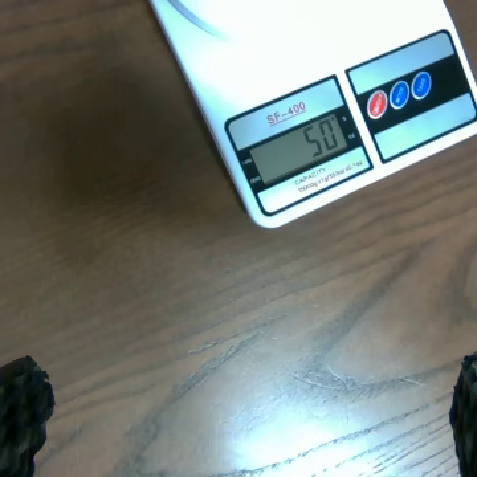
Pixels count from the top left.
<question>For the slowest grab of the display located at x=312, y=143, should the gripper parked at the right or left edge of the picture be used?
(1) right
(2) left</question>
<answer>(2) left</answer>
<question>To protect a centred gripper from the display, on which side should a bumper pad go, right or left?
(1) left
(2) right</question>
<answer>(2) right</answer>
